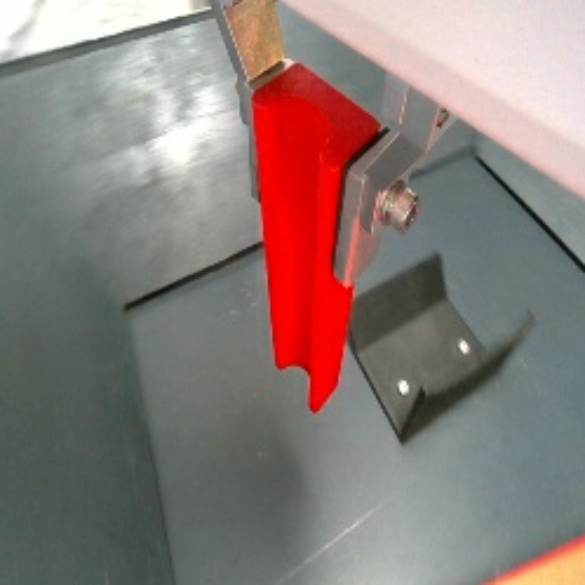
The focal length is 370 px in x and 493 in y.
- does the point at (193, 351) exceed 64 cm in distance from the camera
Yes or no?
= no
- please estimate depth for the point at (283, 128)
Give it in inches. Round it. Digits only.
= 6
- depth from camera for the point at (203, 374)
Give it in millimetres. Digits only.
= 366
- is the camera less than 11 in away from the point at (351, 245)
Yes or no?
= yes
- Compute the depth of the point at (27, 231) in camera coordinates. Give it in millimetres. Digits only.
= 345
